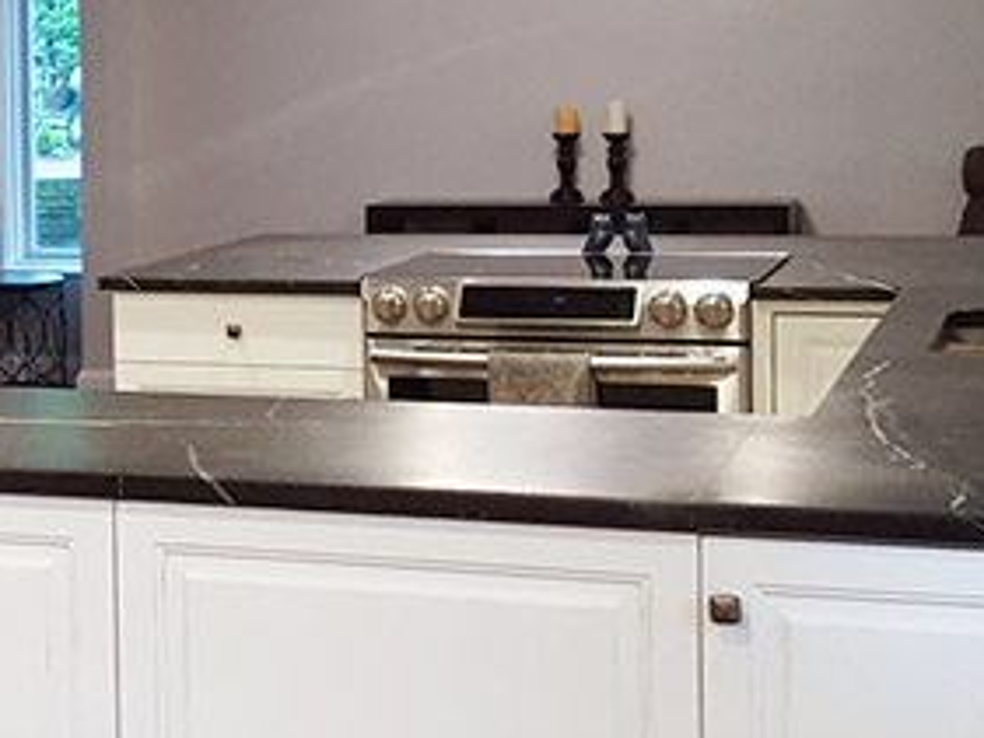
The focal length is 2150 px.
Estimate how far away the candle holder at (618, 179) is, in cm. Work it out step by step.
Endpoints: (611, 130), (621, 234)
True size ≈ 37.4 cm
Apparent size = √((621 − 611)² + (234 − 130)²) = 104 px
Distance from the camera = focal length × true size ÷ apparent size = 2150 × 37.4 ÷ 104 = 773.2 cm
